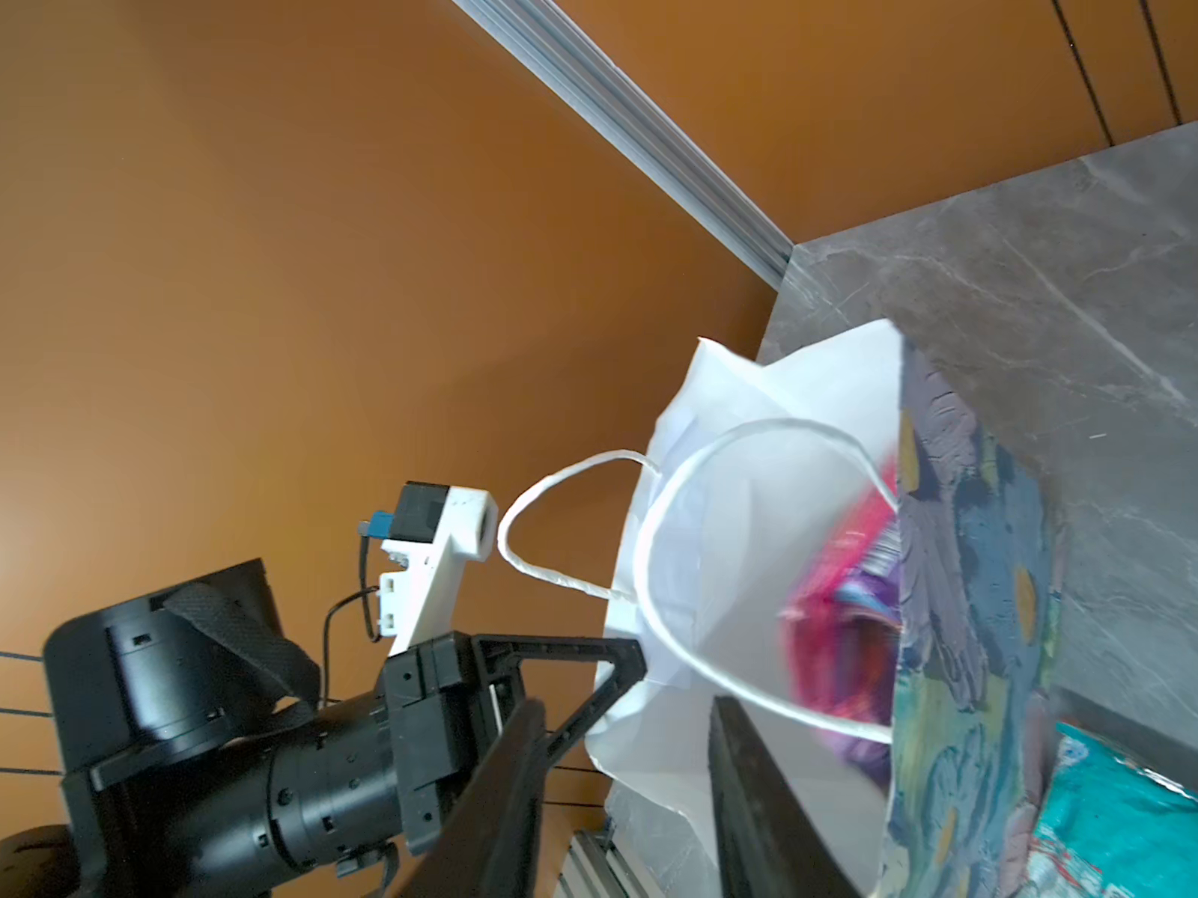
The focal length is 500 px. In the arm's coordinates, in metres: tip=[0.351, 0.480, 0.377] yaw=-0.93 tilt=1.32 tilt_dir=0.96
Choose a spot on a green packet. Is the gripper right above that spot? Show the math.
Green packet: pixel (1129, 837)
Going straight down, the gripper lands at: (1138, 840)
Gap right in the image ≈ -0.003 m
Gap up in the image ≈ 0.002 m
Image right, in the arm's axes = (cos(yaw), sin(yaw)) = (cos(-0.93), sin(-0.93)) = (0.598, -0.802)
Image up, in the arm's axes = (-sin(yaw), cos(yaw)) = (0.802, 0.598)
Move = gap right * image right + gap up * image up = -0.003 * (0.598, -0.802) + 0.002 * (0.802, 0.598) = (0.000, 0.004) m
New position = tip + move = (0.351, 0.480) + (0.000, 0.004) = (0.351, 0.484) m
Distance to move = sqrt(0.000^2 + 0.004^2) = 0.004 m
Lined up (within 0.02 m)? 0.004 < 0.02, so yes
